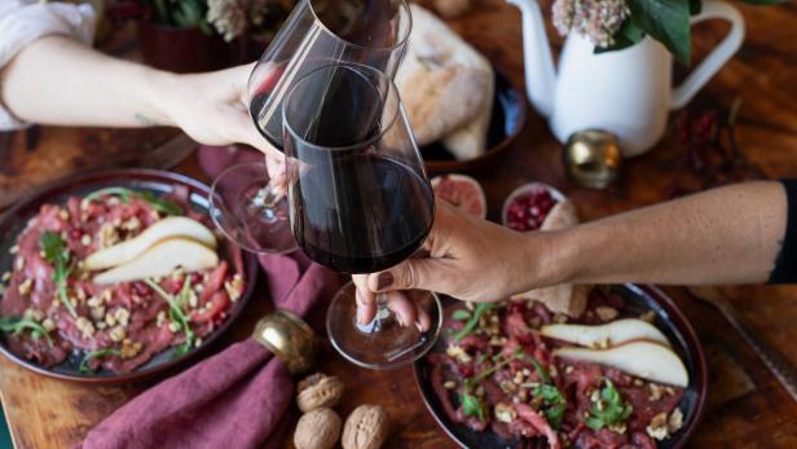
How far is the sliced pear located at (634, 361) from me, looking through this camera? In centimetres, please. 93.5 cm.
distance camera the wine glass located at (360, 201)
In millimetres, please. 752 mm.
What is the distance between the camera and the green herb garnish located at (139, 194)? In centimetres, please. 102.2 cm.
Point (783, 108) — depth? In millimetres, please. 1160 mm.
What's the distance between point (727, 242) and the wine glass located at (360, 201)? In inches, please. 13.4 in.
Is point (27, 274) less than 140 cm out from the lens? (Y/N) Y.
